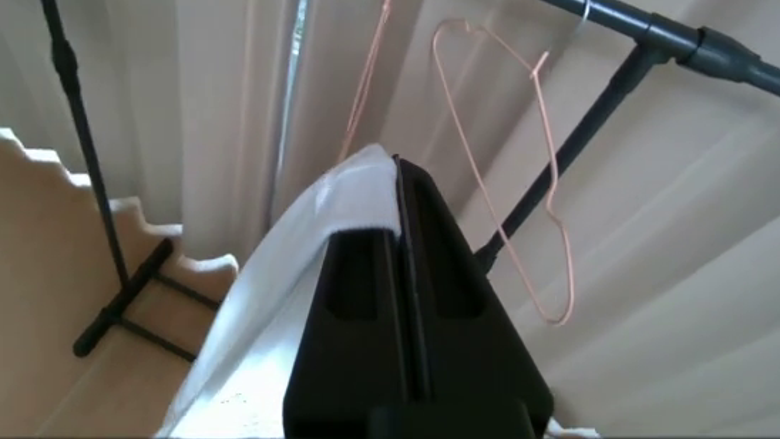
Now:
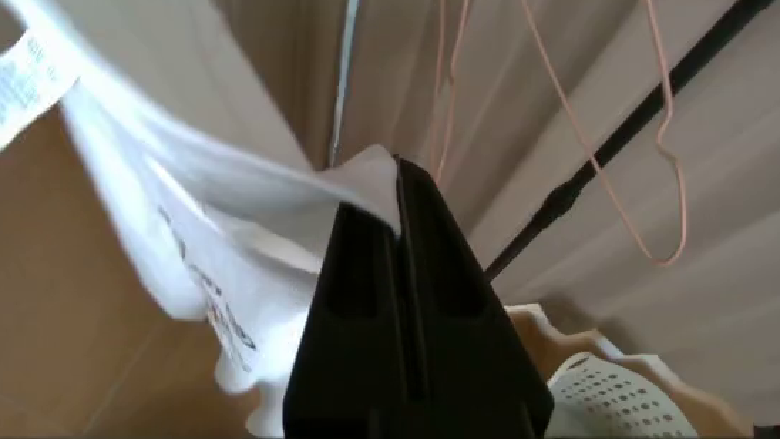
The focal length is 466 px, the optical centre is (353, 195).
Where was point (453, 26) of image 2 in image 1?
[383, 95]
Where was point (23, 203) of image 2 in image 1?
out of view
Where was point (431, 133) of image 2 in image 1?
hidden
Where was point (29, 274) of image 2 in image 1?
out of view
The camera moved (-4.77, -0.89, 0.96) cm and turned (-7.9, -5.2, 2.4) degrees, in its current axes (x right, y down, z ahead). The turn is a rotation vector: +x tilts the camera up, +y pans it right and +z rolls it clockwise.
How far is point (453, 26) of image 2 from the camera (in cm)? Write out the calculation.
Same point in image 1: (383, 95)
Lens distortion: small
With the camera's turn undone = (383, 95) rotated by (7.9, 5.2, -2.4) degrees = (422, 22)
Disparity in x = 422 - 453 = -31 px
Pixels from centre = 422 - 353 = 69 px
Depth = (focal length * move right - pixels from centre * move ahead) / disparity = (466 * (-4.77) - 69 * 0.96) / (-31) = (-2222.82 - 66.24) / (-31) = -2289.06 / (-31) = 73.8 cm
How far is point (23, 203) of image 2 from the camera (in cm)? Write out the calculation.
Same point in image 1: out of view, so can't triangulate
Depth by eye ≈ 142.7 cm
